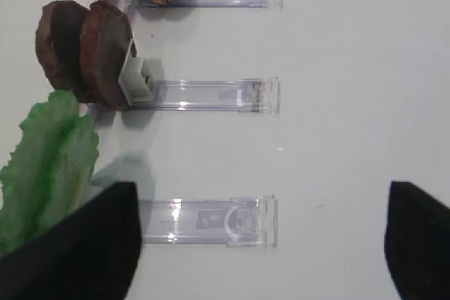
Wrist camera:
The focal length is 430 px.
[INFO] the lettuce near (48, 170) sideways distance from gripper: 128 millimeters left
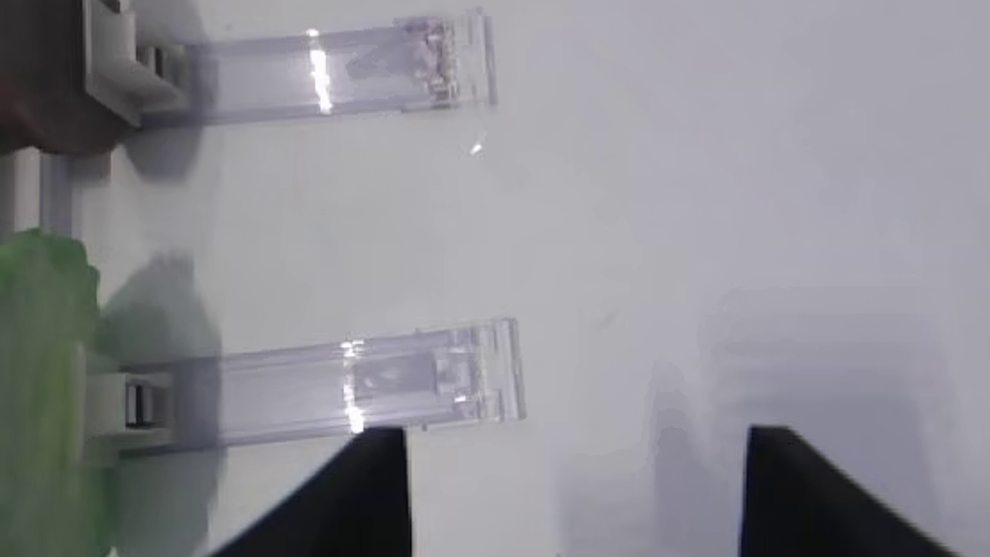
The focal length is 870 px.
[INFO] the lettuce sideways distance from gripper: 155 millimeters left
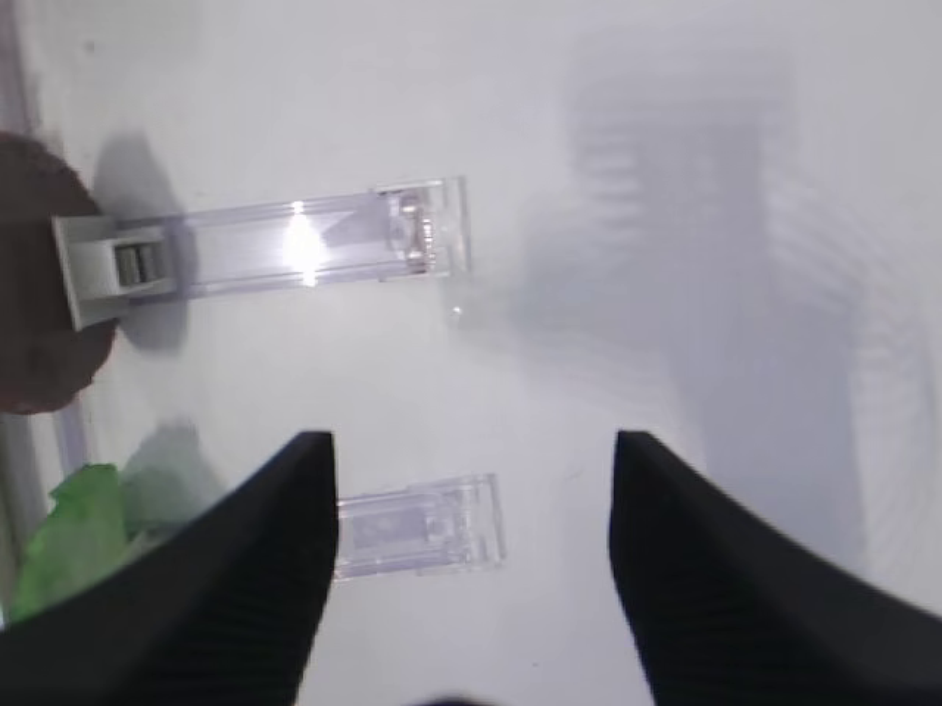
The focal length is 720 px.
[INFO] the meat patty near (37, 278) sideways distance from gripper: 139 millimeters left
